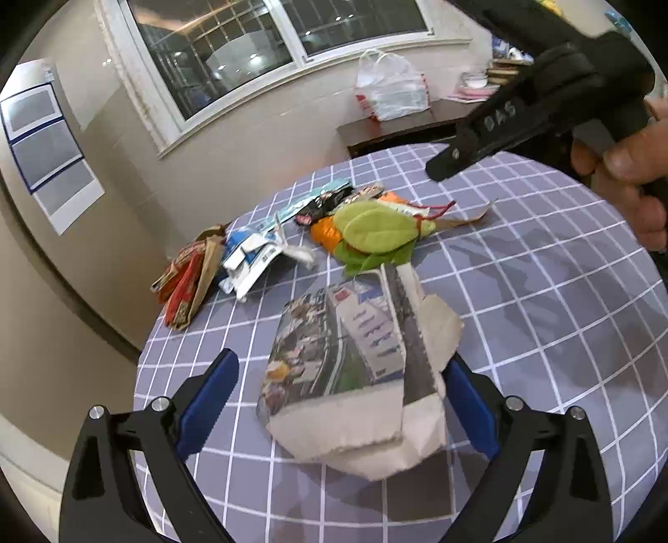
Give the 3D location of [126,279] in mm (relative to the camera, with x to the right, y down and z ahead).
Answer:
(-740, 0, 684)

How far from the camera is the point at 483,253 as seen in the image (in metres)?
0.179

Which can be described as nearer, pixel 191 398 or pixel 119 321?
pixel 191 398

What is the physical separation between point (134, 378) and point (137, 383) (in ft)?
1.931

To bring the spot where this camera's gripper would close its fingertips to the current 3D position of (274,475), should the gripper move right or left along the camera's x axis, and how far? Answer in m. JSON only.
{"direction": "left", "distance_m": 0.036}

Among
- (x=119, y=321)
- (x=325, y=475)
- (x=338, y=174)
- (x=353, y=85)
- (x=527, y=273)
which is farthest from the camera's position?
(x=353, y=85)

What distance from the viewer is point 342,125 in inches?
38.87

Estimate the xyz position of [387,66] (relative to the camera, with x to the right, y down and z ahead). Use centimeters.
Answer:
(17.8, -74.2, 65.5)

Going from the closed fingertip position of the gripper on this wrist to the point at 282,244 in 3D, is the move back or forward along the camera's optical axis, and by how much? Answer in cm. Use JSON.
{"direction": "forward", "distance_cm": 8.9}

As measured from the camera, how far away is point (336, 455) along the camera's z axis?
85 millimetres

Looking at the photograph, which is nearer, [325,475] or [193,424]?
[193,424]

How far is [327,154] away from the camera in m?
1.098

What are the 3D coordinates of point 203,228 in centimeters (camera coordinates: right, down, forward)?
(-74.7, -28.5, 129.3)

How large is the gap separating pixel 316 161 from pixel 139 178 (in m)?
0.983

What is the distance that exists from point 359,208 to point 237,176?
3.769 feet

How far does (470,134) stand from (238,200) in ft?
4.243

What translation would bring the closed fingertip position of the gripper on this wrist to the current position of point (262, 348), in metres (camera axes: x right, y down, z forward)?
(-0.058, 0.020, 0.063)

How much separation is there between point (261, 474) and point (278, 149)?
1204 mm

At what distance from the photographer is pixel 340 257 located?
21.0 cm

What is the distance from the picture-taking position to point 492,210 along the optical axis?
0.208 m

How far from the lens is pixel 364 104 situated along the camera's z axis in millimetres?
883

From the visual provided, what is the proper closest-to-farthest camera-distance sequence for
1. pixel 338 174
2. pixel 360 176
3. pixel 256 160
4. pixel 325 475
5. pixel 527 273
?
pixel 325 475 → pixel 527 273 → pixel 360 176 → pixel 338 174 → pixel 256 160

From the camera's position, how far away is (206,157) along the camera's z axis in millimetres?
1030

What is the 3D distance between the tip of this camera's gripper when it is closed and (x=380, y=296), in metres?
0.044

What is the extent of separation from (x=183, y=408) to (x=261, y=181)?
1.250 m

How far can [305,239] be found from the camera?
281mm

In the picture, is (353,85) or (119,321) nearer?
(119,321)
